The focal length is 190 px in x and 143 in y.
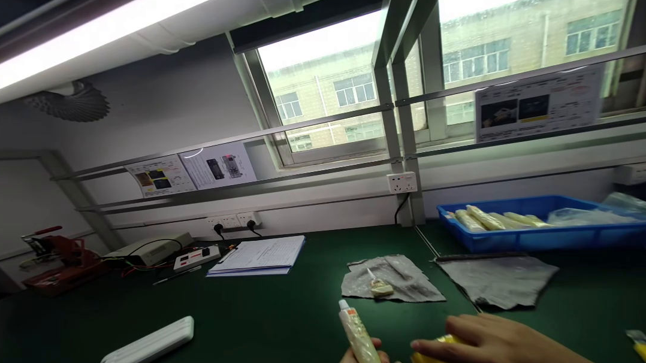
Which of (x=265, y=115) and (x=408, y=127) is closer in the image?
(x=408, y=127)

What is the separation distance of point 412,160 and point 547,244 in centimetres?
44.1

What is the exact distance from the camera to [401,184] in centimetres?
63.0

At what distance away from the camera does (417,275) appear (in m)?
0.418

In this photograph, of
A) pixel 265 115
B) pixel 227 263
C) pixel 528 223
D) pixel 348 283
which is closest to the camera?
pixel 348 283

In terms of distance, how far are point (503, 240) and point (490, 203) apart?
0.265 meters

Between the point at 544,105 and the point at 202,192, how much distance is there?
4.003ft

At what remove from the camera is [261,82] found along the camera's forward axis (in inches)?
30.80

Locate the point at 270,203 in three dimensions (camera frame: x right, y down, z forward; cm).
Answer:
(-23.8, 13.4, 85.0)

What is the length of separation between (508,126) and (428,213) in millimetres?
484

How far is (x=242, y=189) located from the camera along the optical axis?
2.679 feet

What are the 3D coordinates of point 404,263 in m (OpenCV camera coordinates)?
(0.220, 0.294, 0.482)

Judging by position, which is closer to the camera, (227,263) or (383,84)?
(383,84)

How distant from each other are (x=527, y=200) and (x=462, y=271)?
1.470 feet

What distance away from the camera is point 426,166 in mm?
641

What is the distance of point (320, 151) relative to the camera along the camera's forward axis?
81.7 centimetres

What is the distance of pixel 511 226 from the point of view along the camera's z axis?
50.8 cm

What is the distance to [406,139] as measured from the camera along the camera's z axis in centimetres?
63.2

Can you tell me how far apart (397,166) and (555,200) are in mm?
523

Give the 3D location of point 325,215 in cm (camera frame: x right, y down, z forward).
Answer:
(1.1, 20.7, 84.8)

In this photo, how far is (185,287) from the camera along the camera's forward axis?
1252 mm

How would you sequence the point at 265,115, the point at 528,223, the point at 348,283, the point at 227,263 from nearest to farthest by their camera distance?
1. the point at 348,283
2. the point at 528,223
3. the point at 227,263
4. the point at 265,115
